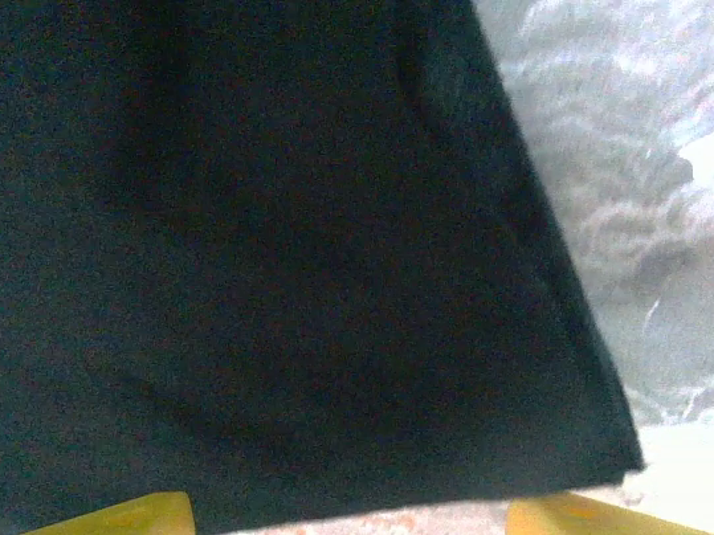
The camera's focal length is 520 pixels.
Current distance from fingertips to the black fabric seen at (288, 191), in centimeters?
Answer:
around 5.8 centimeters
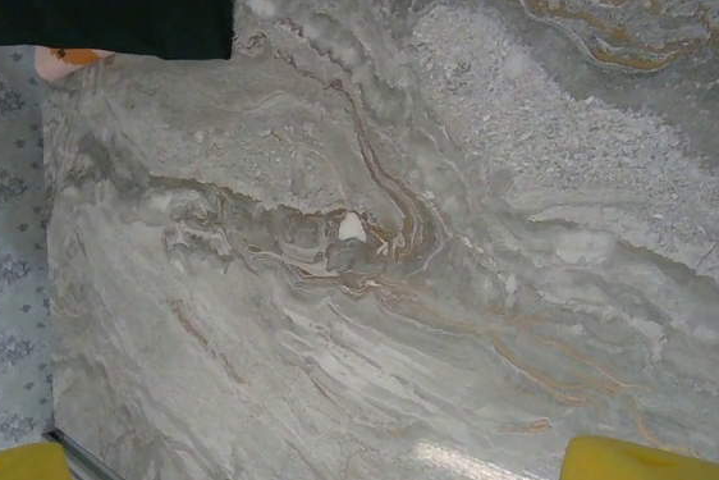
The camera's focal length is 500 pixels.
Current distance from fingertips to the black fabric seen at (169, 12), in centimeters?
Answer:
around 39.8 centimeters
